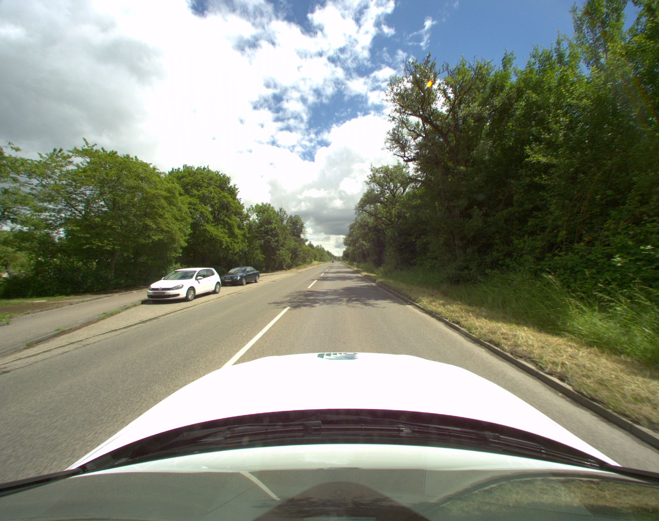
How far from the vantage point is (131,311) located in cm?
908

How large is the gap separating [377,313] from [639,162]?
7383mm

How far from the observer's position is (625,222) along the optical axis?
614 centimetres

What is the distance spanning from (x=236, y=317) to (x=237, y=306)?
2.12 m

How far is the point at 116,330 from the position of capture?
21.3 ft

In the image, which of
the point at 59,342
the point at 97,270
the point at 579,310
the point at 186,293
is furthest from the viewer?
the point at 97,270

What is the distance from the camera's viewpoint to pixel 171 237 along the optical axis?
73.8 ft

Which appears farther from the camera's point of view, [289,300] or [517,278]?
[289,300]

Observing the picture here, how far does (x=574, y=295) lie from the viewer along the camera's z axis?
6148 mm

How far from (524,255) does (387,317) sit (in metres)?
5.34

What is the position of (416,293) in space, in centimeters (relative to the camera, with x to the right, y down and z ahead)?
(307, 129, 924)

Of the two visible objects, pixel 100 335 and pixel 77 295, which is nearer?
pixel 100 335

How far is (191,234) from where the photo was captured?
106 ft

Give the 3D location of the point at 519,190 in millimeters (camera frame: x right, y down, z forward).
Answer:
(6819, -2506, 9093)

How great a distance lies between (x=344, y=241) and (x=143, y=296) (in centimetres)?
5357

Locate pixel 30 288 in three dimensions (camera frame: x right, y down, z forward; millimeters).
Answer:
(-20458, 1939, 16631)

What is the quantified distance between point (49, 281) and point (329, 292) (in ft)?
67.3

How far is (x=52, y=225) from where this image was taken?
54.4ft

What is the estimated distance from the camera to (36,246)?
63.5 ft

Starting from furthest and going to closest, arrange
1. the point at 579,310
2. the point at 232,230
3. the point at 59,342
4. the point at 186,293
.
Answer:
the point at 232,230, the point at 186,293, the point at 59,342, the point at 579,310

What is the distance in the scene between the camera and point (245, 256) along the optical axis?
151 ft

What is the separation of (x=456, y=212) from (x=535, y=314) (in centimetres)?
615

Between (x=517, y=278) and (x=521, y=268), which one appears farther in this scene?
(x=521, y=268)
